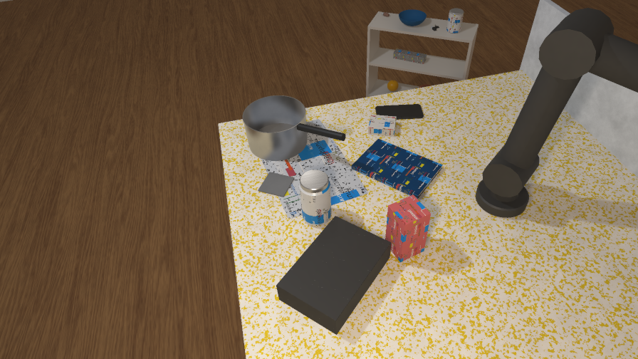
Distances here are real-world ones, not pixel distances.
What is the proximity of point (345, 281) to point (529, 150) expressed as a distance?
53.8 centimetres

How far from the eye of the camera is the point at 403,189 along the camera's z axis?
1307mm

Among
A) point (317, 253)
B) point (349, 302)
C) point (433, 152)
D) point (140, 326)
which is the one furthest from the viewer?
point (140, 326)

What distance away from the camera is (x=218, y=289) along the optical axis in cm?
217.5

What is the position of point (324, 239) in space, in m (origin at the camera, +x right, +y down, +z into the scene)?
(0.013, 0.149, 1.126)

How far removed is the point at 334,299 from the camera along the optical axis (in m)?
1.005

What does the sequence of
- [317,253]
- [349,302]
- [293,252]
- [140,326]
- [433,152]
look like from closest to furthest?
[349,302]
[317,253]
[293,252]
[433,152]
[140,326]

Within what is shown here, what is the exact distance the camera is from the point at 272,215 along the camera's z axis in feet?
4.190

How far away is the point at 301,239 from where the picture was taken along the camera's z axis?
3.971 feet

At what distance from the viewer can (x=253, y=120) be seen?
151.0 cm

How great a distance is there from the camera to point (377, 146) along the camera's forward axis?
1.445 metres

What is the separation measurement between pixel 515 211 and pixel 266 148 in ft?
2.416

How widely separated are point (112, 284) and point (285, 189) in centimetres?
136.2

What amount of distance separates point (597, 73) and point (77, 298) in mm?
2276

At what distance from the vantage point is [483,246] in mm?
1166

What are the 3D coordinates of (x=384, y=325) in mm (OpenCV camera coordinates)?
(147, 330, 1023)

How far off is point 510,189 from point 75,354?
1.902 m

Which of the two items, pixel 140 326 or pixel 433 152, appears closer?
pixel 433 152

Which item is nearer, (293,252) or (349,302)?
(349,302)

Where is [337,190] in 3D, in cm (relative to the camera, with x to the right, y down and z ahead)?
(5.5, 3.2, 133.3)

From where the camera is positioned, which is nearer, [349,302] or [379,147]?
[349,302]

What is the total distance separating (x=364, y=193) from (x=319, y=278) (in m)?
0.358

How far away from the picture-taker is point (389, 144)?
144.7cm
